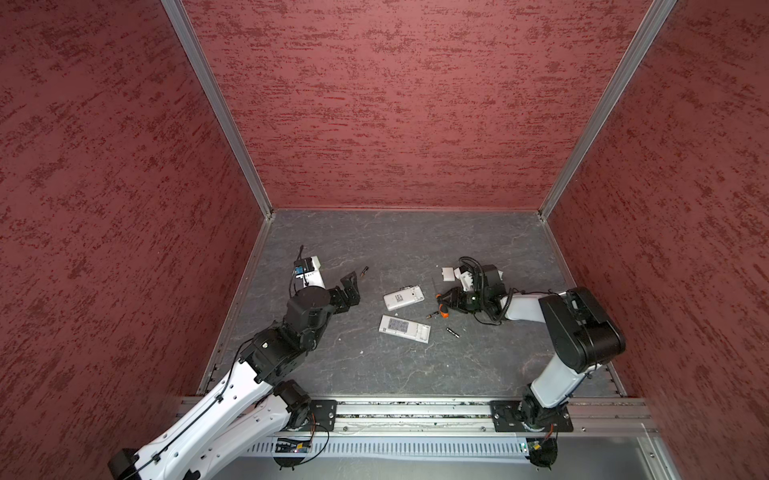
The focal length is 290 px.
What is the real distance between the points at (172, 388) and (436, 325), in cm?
72.8
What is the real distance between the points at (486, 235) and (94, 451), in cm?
119.8
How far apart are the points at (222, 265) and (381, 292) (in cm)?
53.4
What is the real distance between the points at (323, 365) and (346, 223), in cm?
55.8
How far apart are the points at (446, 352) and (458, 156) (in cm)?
67.6
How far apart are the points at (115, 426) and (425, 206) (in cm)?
110.6
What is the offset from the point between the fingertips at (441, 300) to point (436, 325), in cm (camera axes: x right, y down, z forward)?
-2.1, 6.9, -3.8
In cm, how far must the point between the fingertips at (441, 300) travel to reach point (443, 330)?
9.7
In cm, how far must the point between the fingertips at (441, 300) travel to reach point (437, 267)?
14.1
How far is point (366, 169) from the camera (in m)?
1.115
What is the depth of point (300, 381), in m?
0.813
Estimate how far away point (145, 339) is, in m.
0.656
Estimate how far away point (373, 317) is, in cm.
93.2
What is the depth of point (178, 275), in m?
0.757
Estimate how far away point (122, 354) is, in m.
0.601
